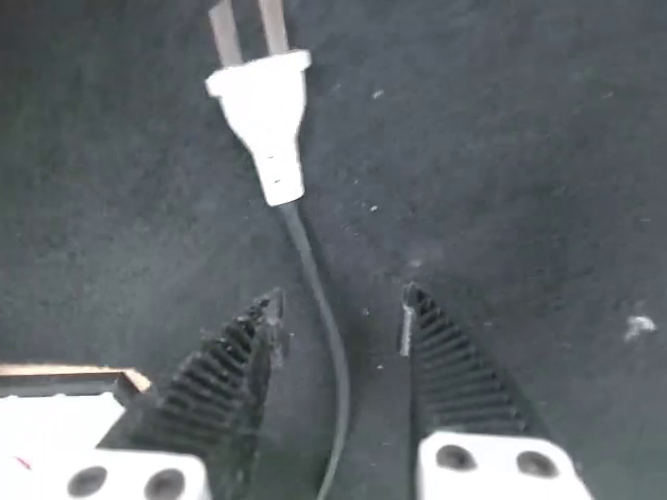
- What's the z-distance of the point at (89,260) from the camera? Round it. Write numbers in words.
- fifteen centimetres
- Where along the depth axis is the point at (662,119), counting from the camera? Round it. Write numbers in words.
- fifteen centimetres
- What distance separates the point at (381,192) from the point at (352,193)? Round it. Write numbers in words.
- one centimetre
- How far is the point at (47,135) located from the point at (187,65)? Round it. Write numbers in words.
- four centimetres
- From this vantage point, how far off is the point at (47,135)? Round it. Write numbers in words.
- thirteen centimetres
